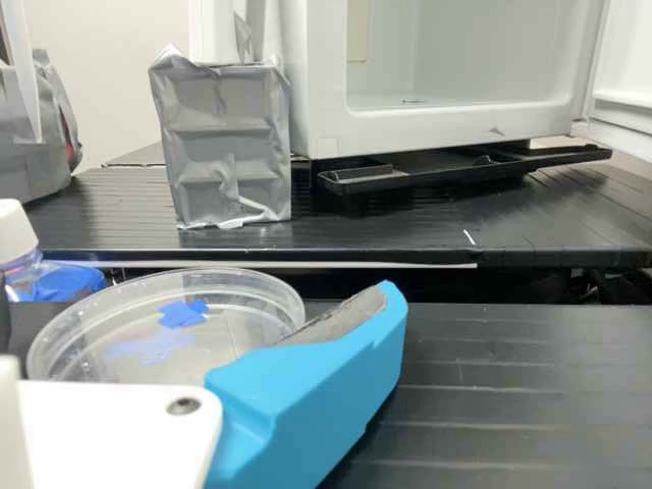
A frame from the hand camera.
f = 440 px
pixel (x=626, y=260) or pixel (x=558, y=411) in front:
pixel (x=558, y=411)
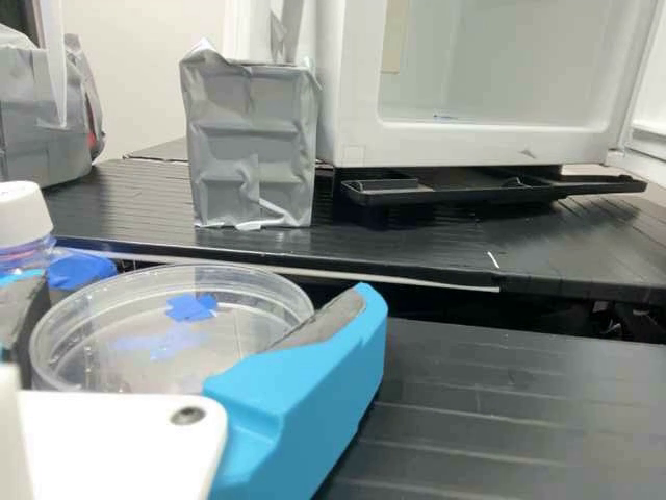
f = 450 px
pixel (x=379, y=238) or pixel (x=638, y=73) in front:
pixel (x=379, y=238)
